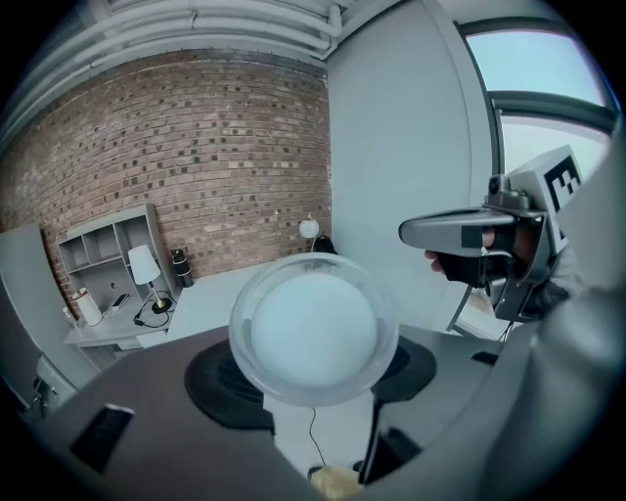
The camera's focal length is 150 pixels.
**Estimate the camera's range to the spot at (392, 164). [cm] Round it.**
77 cm.

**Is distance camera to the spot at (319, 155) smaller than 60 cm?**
Nope.

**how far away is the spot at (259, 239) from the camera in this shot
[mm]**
1086 mm.

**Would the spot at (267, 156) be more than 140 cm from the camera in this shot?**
Nope.

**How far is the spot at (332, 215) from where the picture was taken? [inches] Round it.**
53 in.

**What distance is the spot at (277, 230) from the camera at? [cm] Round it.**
114 cm.

